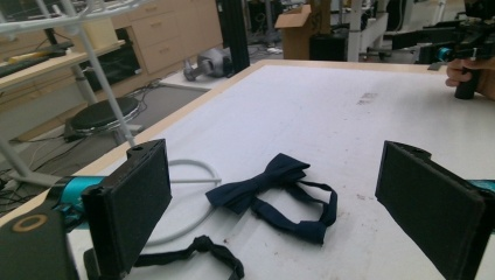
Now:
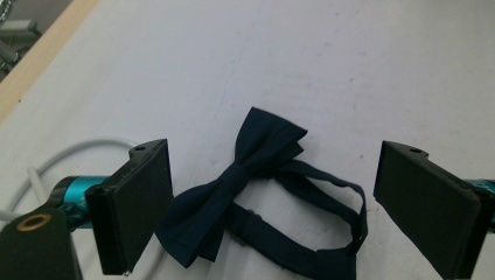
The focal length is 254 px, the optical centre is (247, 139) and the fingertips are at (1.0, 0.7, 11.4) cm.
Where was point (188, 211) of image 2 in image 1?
[228, 190]
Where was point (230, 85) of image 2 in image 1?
[270, 145]
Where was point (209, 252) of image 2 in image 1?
[236, 209]
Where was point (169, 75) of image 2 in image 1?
[236, 137]
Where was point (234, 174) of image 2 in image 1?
[261, 177]
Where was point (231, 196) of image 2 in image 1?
[255, 187]
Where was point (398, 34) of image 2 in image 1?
[383, 131]
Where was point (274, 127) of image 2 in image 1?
[291, 161]
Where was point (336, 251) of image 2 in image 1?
[312, 222]
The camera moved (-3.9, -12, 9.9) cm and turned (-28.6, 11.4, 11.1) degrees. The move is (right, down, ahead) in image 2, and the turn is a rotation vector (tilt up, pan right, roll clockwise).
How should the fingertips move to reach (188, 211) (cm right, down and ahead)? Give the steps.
Same point in image 1: (228, 190)
Lens distortion: small
Corrected for the turn = (228, 190) rotated by (28.6, -11.4, -11.1) degrees = (172, 68)
Shift in y = 68 - 211 = -143 px
Pixels from centre = 68 - 139 = -71 px
Depth = (focal length * move down - pixels from centre * move ahead) / shift = (254 * (-12) - (-71) * 9.9) / (-143) = (-3048 - (-702.9)) / (-143) = -2345.1 / (-143) = 16.4 cm
Right of the camera = (x - centre x) * depth / focal length = (188 - 247) * 16.4 / 254 = -3.8 cm
Down from the camera = (y - centre y) * depth / focal length = (211 - 139) * 16.4 / 254 = 4.6 cm
Offset = (right, down, depth) - fingertips = (-3.8, 4.6, 16.4) - (1.0, 0.7, 11.4) = (-4.8, 3.9, 5.0) cm
Between the fingers? no
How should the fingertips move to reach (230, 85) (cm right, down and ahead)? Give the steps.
Same point in image 1: (270, 145)
Lens distortion: small
Corrected for the turn = (270, 145) rotated by (28.6, -11.4, -11.1) degrees = (205, 8)
Shift in y = 8 - 85 = -77 px
Pixels from centre = 8 - 139 = -131 px
Depth = (focal length * move down - pixels from centre * move ahead) / shift = (254 * (-12) - (-131) * 9.9) / (-77) = (-3048 - (-1296.9)) / (-77) = -1751.1 / (-77) = 22.7 cm
Right of the camera = (x - centre x) * depth / focal length = (230 - 247) * 22.7 / 254 = -1.5 cm
Down from the camera = (y - centre y) * depth / focal length = (85 - 139) * 22.7 / 254 = -4.8 cm
Offset = (right, down, depth) - fingertips = (-1.5, -4.8, 22.7) - (1.0, 0.7, 11.4) = (-2.5, -5.5, 11.3) cm
Between the fingers? no
